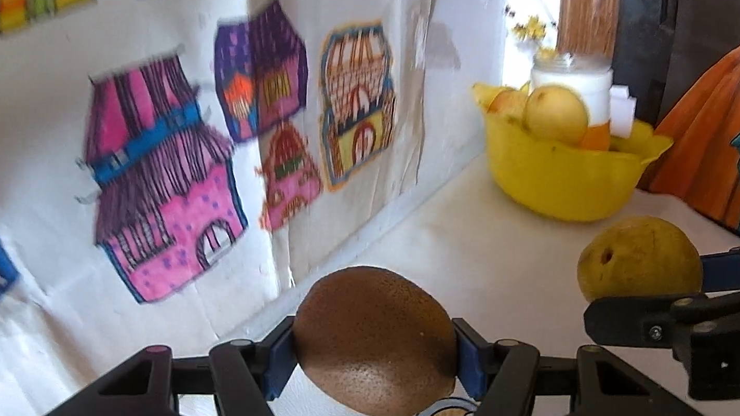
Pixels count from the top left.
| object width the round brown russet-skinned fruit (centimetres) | 6 |
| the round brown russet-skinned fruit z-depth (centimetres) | 11 |
